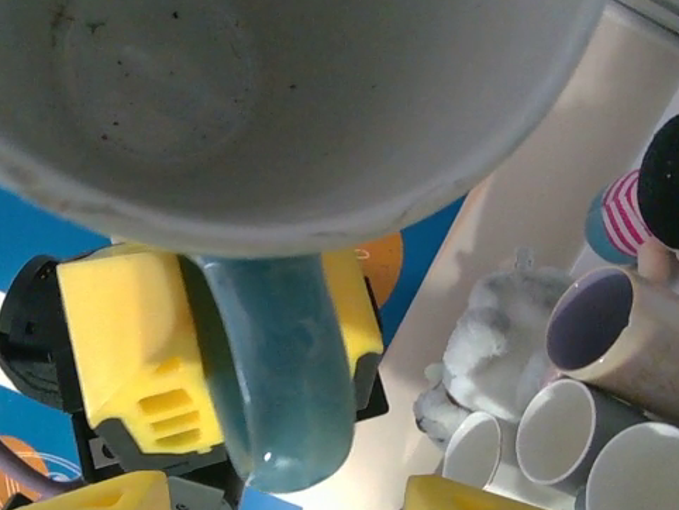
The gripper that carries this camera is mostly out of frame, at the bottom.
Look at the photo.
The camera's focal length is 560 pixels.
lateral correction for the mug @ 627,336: Right.
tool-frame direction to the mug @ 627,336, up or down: Down.
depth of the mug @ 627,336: 35.9cm.
